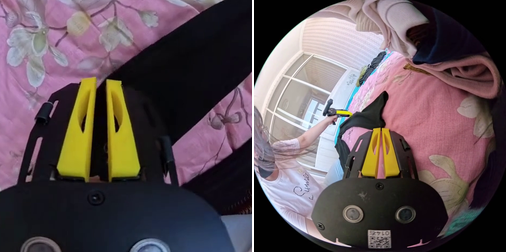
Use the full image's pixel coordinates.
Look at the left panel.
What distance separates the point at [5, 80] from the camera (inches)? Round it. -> 9 inches
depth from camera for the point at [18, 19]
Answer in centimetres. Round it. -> 17 centimetres
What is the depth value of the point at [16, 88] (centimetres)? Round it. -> 23 centimetres
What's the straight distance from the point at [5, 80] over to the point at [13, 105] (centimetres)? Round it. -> 5 centimetres
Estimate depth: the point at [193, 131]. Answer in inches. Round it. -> 10 inches
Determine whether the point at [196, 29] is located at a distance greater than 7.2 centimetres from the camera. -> yep
